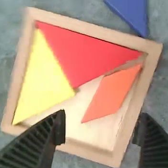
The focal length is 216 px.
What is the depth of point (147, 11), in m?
0.188
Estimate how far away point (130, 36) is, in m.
0.185
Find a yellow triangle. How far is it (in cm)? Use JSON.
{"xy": [43, 83], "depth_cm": 20.0}
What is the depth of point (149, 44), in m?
0.185
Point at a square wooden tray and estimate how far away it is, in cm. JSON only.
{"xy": [90, 31], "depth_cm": 18.7}
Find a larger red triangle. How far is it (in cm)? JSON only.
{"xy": [86, 54], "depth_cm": 19.0}
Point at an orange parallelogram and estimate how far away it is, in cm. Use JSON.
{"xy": [112, 93], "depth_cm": 19.4}
